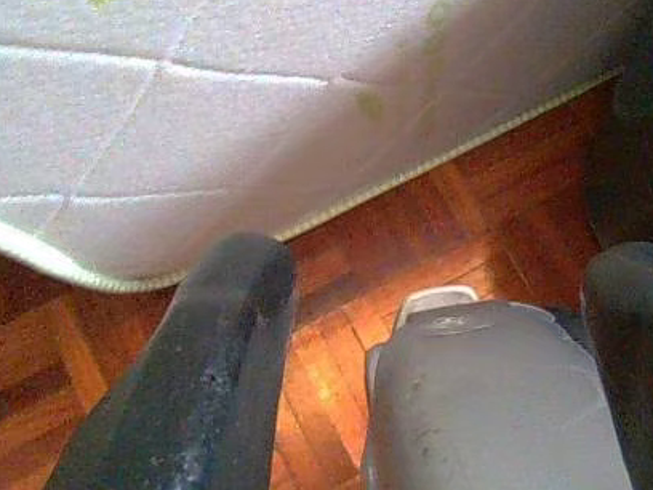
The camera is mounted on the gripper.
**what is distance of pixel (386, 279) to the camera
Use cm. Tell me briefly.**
The camera is 59.4 centimetres from pixel (386, 279).

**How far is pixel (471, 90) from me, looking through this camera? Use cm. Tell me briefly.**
48.9 centimetres or so.

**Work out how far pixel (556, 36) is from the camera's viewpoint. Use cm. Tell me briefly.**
Roughly 46.5 centimetres.

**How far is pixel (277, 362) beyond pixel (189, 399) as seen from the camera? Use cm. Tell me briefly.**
I'd say 2.7 centimetres.

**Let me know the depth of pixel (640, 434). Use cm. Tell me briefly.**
Maybe 8.2 centimetres.

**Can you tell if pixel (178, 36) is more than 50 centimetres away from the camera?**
No.

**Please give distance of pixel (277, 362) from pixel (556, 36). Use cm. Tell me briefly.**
Just about 44.7 centimetres.

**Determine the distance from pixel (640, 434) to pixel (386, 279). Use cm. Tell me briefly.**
Approximately 51.2 centimetres.

